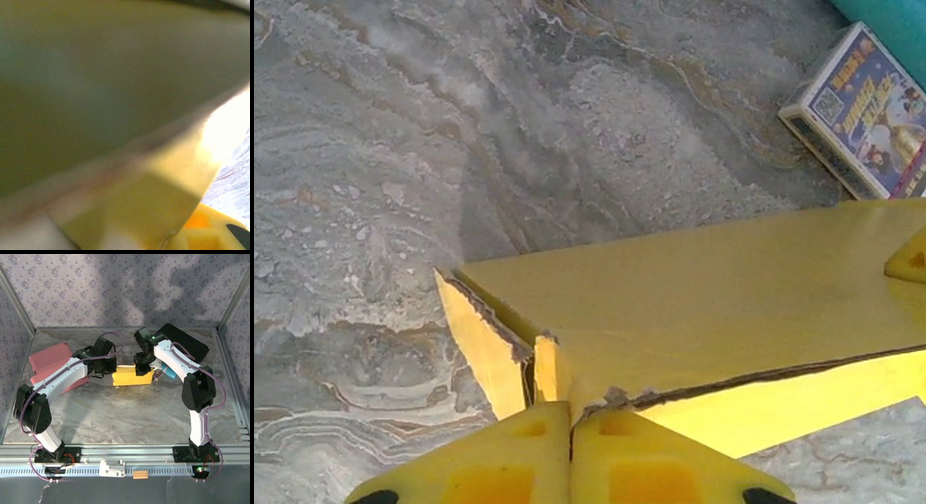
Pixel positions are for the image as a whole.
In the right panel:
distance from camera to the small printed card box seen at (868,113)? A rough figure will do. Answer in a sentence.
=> Along the camera's viewing axis, the small printed card box seen at (868,113) is 28 cm out.
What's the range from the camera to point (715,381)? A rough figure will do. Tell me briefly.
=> The z-distance from the camera to point (715,381) is 9 cm.
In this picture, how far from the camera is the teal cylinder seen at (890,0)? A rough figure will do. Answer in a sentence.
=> The teal cylinder seen at (890,0) lies at roughly 27 cm from the camera.
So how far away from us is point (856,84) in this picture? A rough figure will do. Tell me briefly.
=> Point (856,84) is at a depth of 27 cm.
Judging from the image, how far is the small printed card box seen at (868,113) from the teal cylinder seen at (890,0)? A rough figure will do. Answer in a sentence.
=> The distance from the small printed card box seen at (868,113) to the teal cylinder seen at (890,0) is 5 cm.
